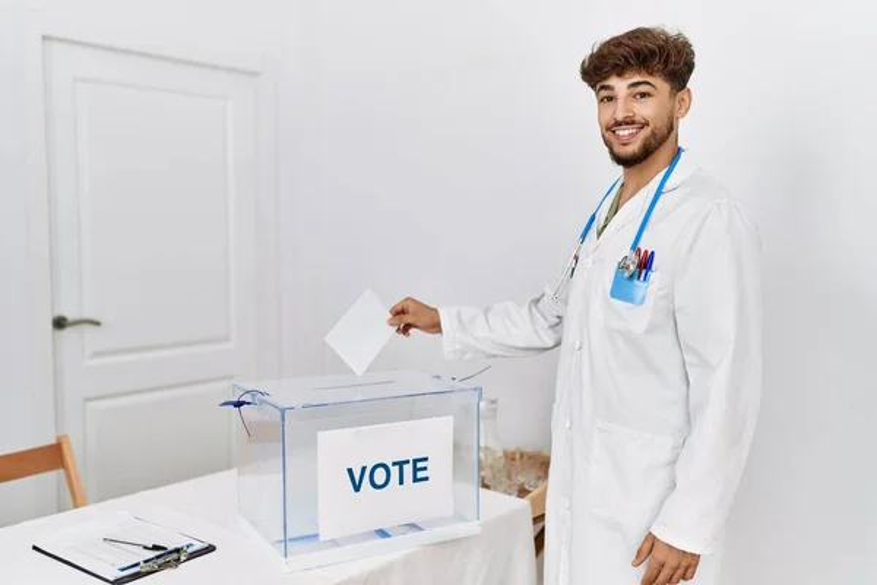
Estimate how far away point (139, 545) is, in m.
1.437
